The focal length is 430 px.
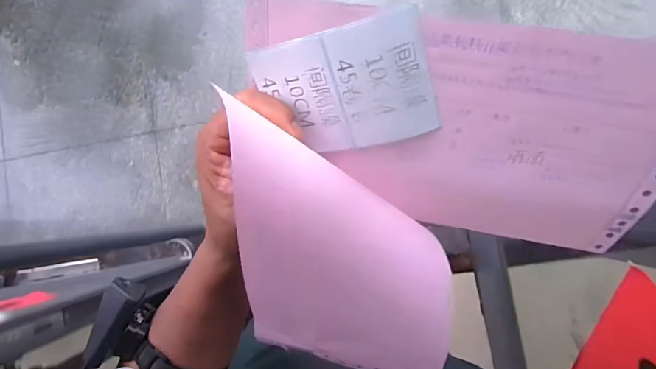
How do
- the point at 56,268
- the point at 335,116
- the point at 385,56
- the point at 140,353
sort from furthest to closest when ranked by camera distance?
1. the point at 56,268
2. the point at 140,353
3. the point at 335,116
4. the point at 385,56

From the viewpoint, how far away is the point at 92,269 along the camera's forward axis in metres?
1.45

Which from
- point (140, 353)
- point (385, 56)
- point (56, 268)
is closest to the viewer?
point (385, 56)

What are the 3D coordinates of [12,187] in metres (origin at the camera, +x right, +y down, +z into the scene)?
(-1.132, 0.011, 1.439)

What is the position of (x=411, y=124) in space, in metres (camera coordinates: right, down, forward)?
(0.047, -0.035, 0.252)

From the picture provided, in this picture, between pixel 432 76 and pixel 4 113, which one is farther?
pixel 4 113

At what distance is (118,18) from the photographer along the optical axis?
1.51 m

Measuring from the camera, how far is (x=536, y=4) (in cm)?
145.2

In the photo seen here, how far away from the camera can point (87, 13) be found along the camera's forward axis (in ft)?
5.03

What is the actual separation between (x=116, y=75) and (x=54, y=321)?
118.1 cm

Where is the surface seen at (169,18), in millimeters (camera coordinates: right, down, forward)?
(-573, -599, 1488)

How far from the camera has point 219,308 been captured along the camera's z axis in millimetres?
330

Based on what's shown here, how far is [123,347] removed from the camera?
339 millimetres

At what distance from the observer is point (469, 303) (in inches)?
57.21

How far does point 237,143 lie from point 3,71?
1.76m

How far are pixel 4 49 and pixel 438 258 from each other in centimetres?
185.8

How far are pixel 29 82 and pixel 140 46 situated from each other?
1.432 feet

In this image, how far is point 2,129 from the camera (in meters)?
1.48

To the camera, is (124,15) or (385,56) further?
(124,15)

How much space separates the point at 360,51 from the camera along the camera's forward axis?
23.1 cm

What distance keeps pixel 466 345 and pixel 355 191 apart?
1363 millimetres

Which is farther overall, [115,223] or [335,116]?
[115,223]

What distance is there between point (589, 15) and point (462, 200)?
4.985ft
